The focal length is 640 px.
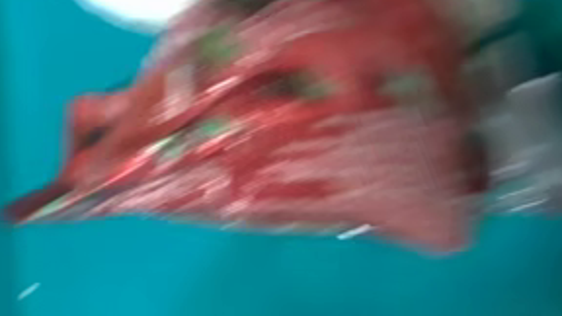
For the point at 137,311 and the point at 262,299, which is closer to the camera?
the point at 262,299

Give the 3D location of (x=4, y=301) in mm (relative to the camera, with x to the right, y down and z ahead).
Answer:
(-95, 49, 210)

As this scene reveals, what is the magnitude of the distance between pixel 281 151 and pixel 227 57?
0.02 meters

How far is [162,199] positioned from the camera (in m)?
0.13

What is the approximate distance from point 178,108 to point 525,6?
6.5 cm

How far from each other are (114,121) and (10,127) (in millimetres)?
79

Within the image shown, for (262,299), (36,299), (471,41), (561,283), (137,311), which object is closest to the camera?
(471,41)

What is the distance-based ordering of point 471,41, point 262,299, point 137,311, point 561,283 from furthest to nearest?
point 137,311, point 262,299, point 561,283, point 471,41

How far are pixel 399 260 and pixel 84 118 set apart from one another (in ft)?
0.29

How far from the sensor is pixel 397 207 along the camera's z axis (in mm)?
104

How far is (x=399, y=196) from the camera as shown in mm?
103

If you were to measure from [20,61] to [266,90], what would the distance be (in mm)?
118

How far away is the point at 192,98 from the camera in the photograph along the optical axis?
119mm

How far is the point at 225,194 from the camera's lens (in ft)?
0.39

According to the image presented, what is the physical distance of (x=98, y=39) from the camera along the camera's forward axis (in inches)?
6.82

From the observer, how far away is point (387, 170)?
0.337ft

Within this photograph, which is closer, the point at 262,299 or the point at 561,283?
the point at 561,283

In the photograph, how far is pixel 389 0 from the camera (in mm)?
95

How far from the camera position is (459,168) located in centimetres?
10.0

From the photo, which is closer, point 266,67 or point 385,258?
point 266,67

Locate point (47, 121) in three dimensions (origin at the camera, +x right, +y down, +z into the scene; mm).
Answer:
(-72, -11, 191)

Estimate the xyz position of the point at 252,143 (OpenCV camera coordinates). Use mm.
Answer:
(-5, -3, 114)
